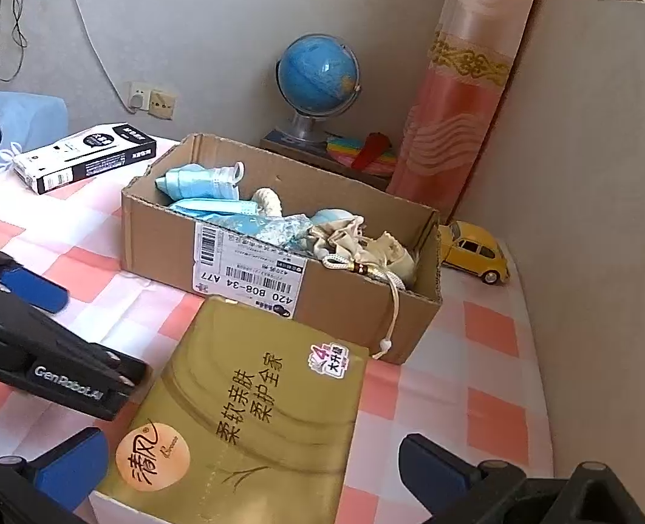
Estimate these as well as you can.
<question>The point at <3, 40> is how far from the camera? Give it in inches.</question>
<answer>47.7 in</answer>
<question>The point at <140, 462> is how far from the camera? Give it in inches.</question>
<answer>5.9 in</answer>
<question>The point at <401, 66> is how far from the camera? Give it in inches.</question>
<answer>45.4 in</answer>
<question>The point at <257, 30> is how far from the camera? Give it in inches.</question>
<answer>45.6 in</answer>
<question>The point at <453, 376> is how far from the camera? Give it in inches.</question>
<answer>12.8 in</answer>
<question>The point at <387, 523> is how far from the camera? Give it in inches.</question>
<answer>8.5 in</answer>
